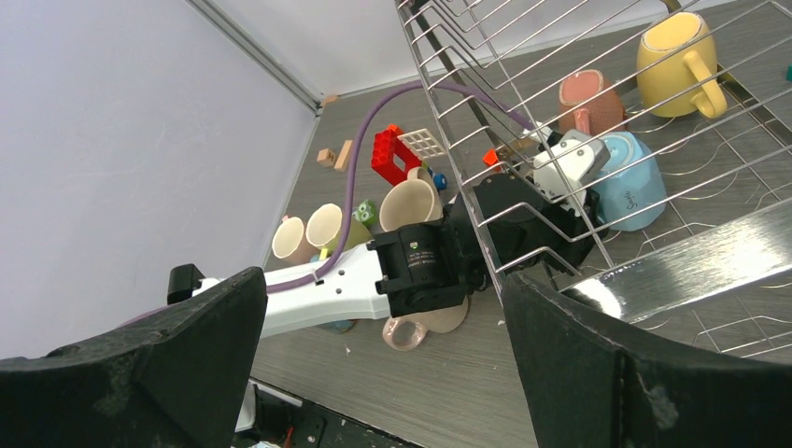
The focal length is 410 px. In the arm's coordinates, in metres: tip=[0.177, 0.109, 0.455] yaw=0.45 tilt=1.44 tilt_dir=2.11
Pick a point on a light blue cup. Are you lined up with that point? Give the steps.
Light blue cup: at (630, 190)
Going straight down, the gripper lands at: (597, 405)
Offset right in the image ≈ 0.100 m
Offset up in the image ≈ 0.183 m
Image right, in the arm's axes = (cos(yaw), sin(yaw)) = (cos(0.45), sin(0.45)) = (0.900, 0.435)
Image up, in the arm's axes = (-sin(yaw), cos(yaw)) = (-0.435, 0.900)
Move = offset right × image right + offset up × image up = 0.100 × (0.900, 0.435) + 0.183 × (-0.435, 0.900) = (0.010, 0.208) m
Goal = tip + move = (0.177, 0.109) + (0.010, 0.208) = (0.187, 0.317) m
Distance to move = √(0.010² + 0.208²) = 0.208 m
Lined up (within 0.02 m)? 0.208 ≥ 0.02, so no
